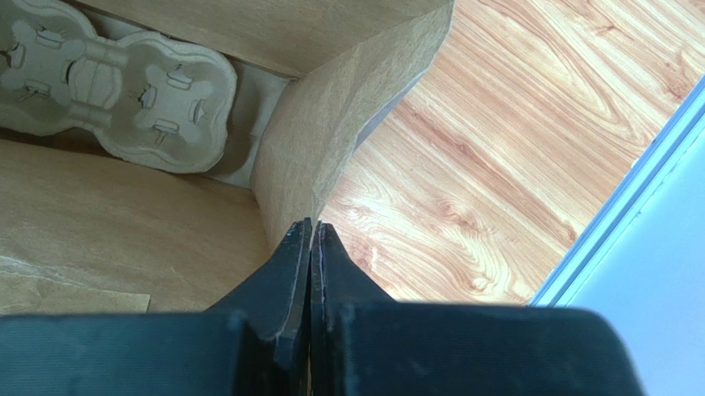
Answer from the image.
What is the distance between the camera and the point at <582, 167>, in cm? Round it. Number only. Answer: 45
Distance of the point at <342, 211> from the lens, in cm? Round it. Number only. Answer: 42
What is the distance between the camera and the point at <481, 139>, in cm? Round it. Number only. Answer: 43
